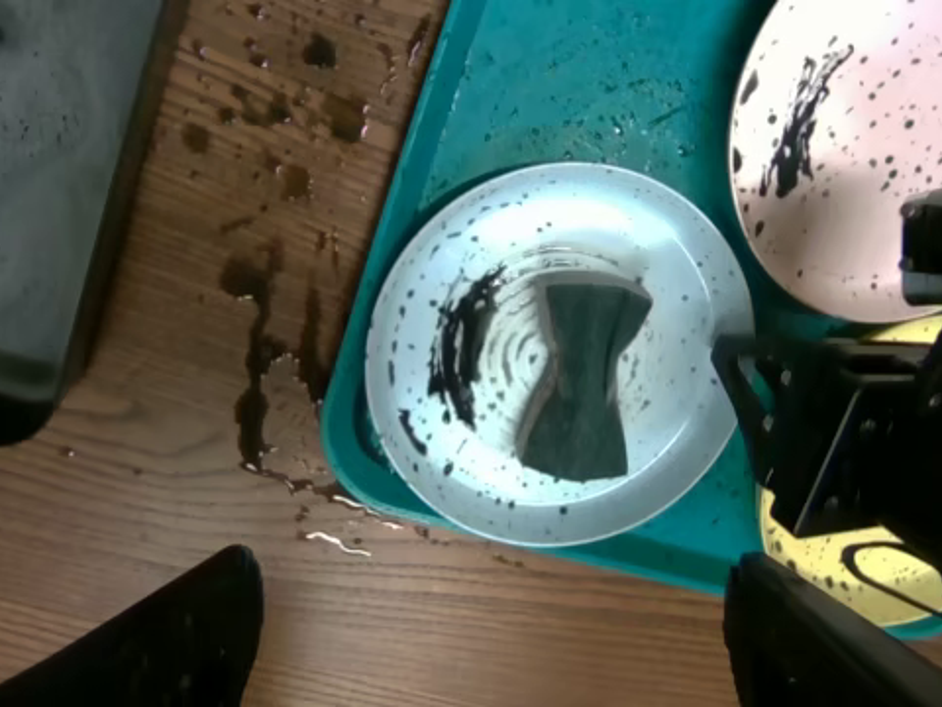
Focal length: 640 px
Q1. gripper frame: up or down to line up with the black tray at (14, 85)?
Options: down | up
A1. up

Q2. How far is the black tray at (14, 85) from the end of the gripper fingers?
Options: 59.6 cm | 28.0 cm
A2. 28.0 cm

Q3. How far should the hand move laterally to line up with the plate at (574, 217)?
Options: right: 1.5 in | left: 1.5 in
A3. right: 1.5 in

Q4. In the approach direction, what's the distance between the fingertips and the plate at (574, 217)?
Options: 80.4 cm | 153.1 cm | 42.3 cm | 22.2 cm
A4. 22.2 cm

